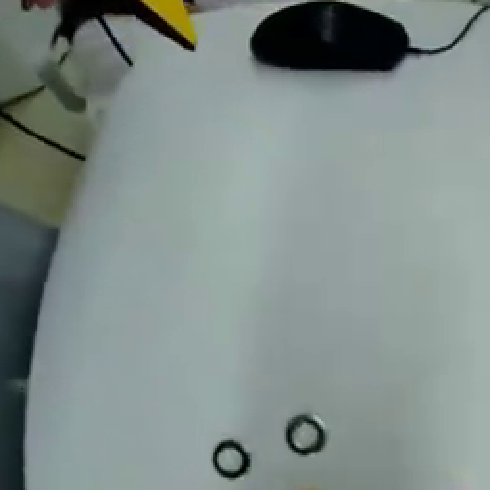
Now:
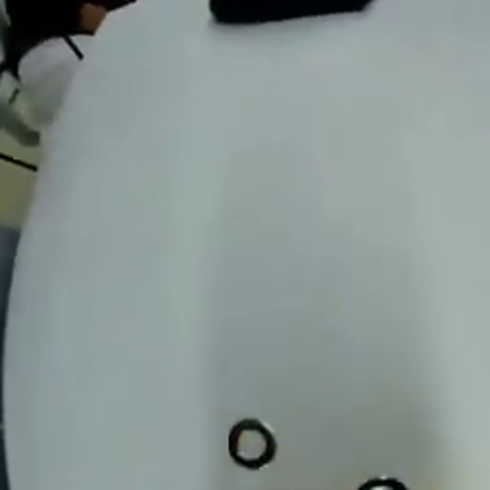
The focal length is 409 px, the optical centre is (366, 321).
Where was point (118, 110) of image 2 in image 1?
[155, 137]
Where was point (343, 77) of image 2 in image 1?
[357, 145]
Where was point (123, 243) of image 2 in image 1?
[145, 270]
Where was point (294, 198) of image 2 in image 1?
[292, 261]
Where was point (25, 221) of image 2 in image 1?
[62, 226]
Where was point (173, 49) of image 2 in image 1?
[213, 82]
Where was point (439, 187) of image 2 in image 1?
[418, 270]
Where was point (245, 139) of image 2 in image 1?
[260, 194]
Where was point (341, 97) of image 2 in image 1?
[351, 165]
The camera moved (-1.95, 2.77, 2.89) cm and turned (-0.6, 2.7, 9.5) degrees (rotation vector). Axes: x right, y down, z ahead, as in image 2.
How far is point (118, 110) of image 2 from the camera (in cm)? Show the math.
In image 1: (155, 137)
Lens distortion: too large to triangulate
Depth by eye ≈ 18.6 cm
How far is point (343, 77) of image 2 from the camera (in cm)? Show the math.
In image 1: (357, 145)
Lens distortion: too large to triangulate
Depth by eye ≈ 18.5 cm
